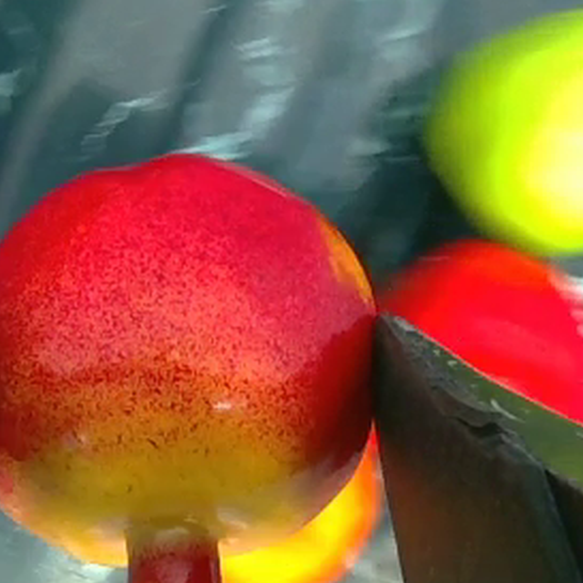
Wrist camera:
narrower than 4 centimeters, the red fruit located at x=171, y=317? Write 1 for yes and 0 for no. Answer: 0
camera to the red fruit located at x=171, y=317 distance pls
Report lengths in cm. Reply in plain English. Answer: Depth: 12.0 centimeters.
